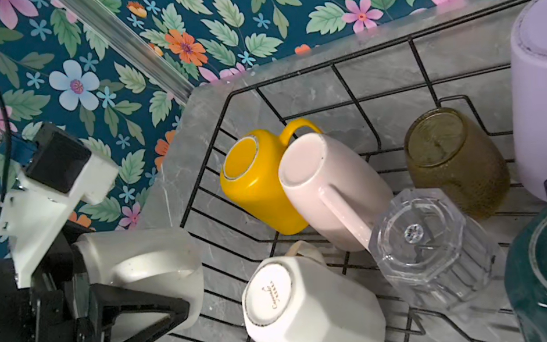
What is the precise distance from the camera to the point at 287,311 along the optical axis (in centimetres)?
26.3

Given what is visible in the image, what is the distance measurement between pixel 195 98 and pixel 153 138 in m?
0.138

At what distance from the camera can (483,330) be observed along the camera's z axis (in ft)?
0.973

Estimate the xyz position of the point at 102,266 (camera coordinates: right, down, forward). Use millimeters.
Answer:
(-115, 62, 271)

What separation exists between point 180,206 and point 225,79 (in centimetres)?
29.0

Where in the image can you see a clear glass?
(426,250)

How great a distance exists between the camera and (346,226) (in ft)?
1.058

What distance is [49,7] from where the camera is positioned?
78.6 centimetres

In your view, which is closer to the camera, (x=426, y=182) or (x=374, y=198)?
(x=426, y=182)

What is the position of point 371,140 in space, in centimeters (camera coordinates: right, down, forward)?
(12.2, -3.3, 47.9)

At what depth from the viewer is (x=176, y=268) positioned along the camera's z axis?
30.2 cm

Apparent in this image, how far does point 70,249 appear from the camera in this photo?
27.4cm

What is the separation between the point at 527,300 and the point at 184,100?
867 mm

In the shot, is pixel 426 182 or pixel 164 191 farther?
pixel 164 191

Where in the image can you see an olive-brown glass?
[457,159]

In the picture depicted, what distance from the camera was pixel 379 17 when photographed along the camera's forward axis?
596mm

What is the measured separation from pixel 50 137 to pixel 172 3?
55.0 centimetres

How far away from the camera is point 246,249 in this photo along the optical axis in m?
0.532

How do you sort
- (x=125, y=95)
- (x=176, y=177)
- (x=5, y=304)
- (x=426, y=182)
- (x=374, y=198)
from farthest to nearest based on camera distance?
(x=125, y=95) → (x=176, y=177) → (x=374, y=198) → (x=426, y=182) → (x=5, y=304)
